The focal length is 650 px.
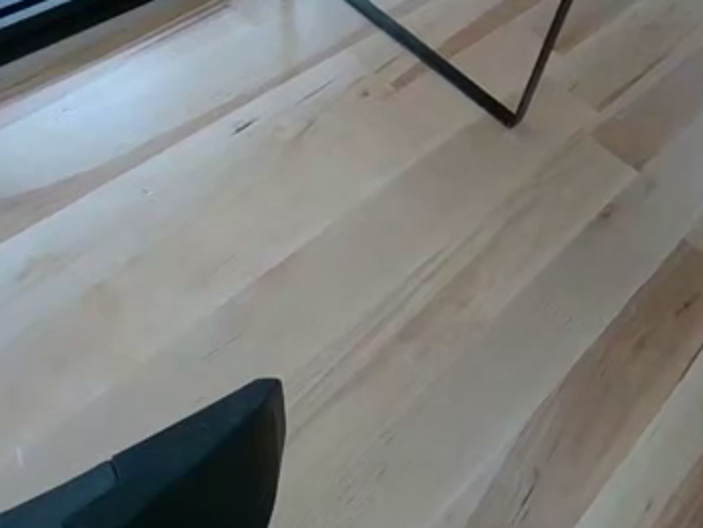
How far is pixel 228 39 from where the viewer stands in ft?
1.301

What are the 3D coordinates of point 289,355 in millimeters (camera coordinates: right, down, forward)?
(-27, 41, 294)

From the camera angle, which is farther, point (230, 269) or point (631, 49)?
point (631, 49)

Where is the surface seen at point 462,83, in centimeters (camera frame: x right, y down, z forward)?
(6.8, -10.9, 39.5)

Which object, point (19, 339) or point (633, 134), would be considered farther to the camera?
point (633, 134)

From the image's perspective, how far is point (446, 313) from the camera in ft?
1.020

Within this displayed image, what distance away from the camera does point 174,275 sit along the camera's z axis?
0.311 meters

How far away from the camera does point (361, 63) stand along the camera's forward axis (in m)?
0.397

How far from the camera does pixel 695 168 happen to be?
377 millimetres

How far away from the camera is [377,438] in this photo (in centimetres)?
27.6

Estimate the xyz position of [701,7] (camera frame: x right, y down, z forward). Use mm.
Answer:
(263, -194, 468)

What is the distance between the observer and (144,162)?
34.4cm

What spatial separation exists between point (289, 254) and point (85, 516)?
257mm

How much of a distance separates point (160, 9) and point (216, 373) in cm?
23.3

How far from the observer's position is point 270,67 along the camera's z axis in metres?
0.387

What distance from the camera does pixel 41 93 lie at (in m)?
0.362

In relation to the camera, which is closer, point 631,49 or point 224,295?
point 224,295

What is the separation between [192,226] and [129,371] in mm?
77

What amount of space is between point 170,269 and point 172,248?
0.036ft

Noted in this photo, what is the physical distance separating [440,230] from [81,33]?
8.96 inches

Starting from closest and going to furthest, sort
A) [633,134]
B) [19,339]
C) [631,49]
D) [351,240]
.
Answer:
[19,339] → [351,240] → [633,134] → [631,49]

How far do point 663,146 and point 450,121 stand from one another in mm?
136

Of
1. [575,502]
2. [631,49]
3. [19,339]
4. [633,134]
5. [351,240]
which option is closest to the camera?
[575,502]
